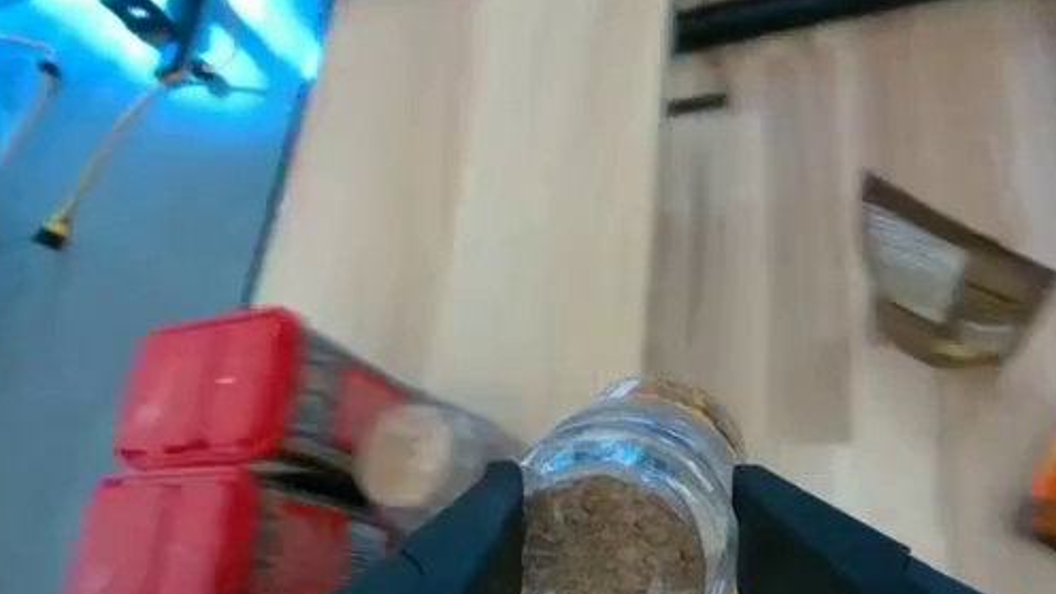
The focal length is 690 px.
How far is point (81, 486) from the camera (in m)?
1.768
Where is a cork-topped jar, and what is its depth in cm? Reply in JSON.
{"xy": [629, 552], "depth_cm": 9.9}
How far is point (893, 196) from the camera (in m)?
0.260
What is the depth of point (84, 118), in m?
2.416
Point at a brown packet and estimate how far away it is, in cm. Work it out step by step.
Location: (961, 292)
Opposite edges: (866, 251), (1022, 333)
Apparent size = √((1022 − 866)² + (333 − 251)²) = 176 px
Physical size ≈ 7.1 cm
Distance from the camera = focal length × physical size ÷ apparent size = 690 × 7.1 ÷ 176 = 27.8 cm
